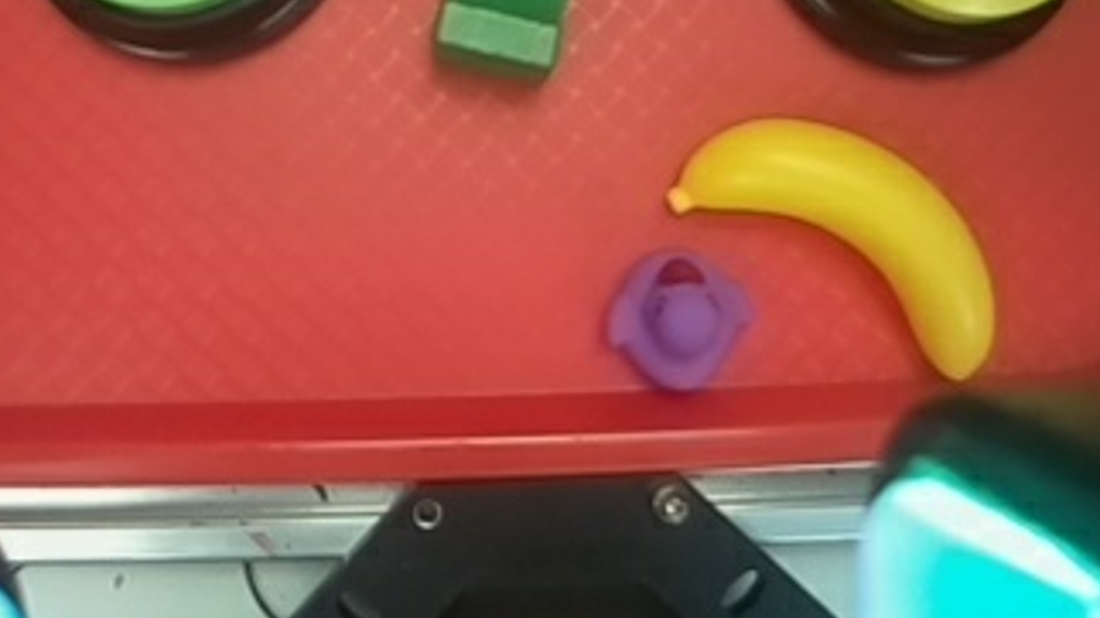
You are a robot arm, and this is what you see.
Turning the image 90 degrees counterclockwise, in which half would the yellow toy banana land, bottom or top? top
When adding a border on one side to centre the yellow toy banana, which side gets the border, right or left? right
